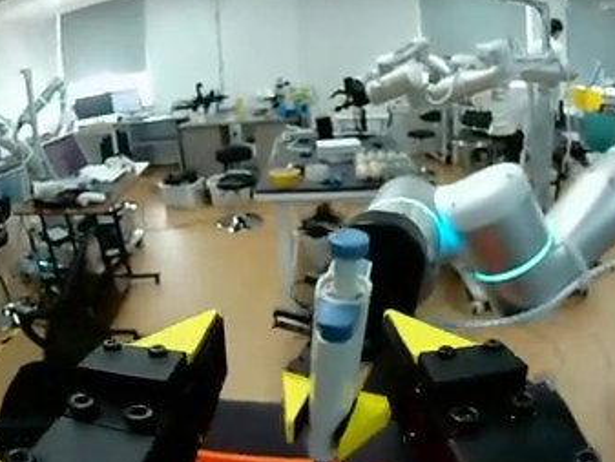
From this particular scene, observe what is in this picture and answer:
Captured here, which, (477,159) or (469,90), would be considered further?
(477,159)

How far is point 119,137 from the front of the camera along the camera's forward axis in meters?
4.602

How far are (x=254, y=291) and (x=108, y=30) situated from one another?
460.8 cm

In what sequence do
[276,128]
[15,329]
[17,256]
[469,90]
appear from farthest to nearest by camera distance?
[276,128]
[17,256]
[15,329]
[469,90]

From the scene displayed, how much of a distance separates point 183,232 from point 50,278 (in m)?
1.158

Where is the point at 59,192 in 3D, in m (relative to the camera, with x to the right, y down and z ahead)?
(-1.141, -0.136, 1.521)

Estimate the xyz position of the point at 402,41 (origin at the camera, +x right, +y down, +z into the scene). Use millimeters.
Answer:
(1211, -2335, 4325)

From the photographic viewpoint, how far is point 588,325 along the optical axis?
5.125 feet

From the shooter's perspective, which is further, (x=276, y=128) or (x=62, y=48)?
(x=62, y=48)

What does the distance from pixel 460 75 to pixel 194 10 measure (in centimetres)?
431.8

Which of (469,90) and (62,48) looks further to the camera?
(62,48)

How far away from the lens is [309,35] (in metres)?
4.378

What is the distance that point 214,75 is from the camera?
4.639m

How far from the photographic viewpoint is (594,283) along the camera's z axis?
6.127ft

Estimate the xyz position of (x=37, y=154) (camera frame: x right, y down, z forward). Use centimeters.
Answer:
(-181.8, -44.5, 211.4)

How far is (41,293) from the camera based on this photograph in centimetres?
210.3

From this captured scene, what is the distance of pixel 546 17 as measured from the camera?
1548 millimetres

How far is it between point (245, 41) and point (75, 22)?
2766mm

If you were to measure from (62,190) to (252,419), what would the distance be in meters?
1.536

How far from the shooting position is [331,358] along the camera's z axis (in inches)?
7.01

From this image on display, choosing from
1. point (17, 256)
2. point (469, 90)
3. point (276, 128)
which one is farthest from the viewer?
point (276, 128)

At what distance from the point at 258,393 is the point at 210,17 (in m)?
4.563

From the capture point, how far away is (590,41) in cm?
398.9
